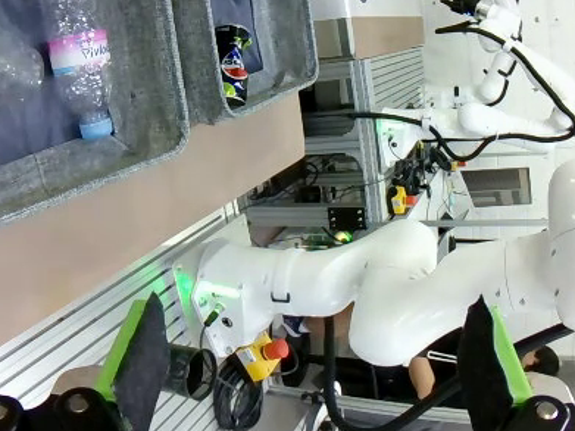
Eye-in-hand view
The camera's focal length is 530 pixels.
Tell me how far into the scene pixel (190, 59) sits, measured from the camera. Use inches.
Answer: ~23.5 inches
Tell me how far into the scene pixel (184, 31) sits, measured from the camera. Use inches.
Answer: ~23.0 inches
Tell me how far into the scene pixel (559, 49) sits, measured from the camera. Use inches.
Answer: ~110.9 inches
Tell me how far into the scene pixel (277, 309) sits, measured from the camera. Use inches.
Answer: ~35.0 inches
